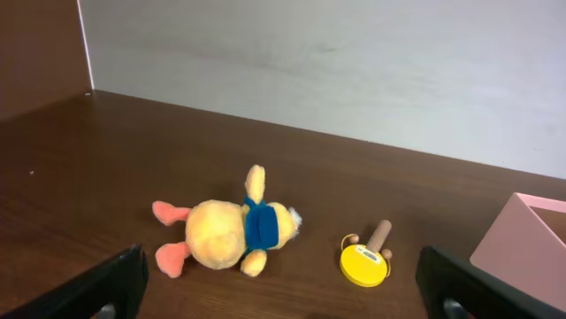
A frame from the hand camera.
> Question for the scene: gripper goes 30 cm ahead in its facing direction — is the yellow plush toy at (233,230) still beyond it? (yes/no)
No.
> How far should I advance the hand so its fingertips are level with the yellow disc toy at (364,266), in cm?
About 15.8 cm.
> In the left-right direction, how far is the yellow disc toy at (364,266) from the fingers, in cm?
8.8 cm right.
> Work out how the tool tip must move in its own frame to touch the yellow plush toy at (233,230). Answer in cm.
4.8 cm left, then 10.7 cm down, then 14.3 cm forward.
